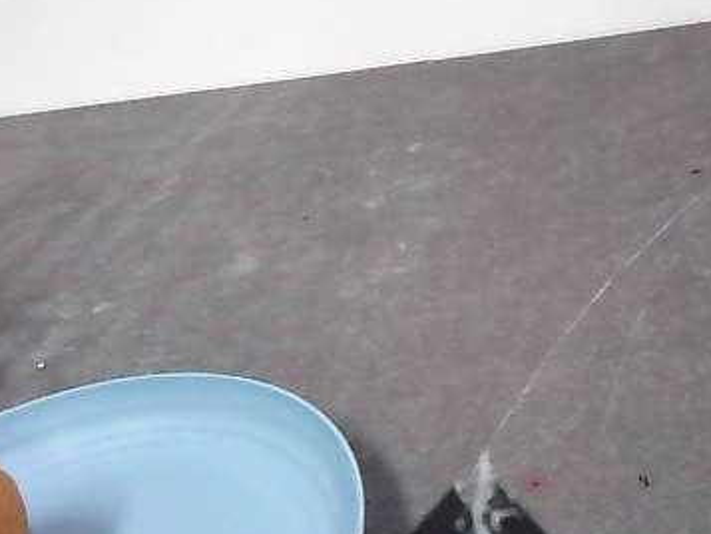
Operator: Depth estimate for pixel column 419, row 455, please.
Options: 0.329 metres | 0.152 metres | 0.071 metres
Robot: 0.329 metres
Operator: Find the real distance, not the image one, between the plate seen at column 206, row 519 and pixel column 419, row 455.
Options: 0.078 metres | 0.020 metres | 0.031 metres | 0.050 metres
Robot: 0.078 metres
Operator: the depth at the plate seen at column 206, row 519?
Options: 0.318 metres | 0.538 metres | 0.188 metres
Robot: 0.318 metres
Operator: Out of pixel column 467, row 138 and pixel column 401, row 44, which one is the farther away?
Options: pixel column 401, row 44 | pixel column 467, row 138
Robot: pixel column 401, row 44
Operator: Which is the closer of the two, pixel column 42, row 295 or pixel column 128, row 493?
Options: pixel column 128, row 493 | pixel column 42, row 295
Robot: pixel column 128, row 493
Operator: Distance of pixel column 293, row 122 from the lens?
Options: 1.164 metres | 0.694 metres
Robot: 0.694 metres
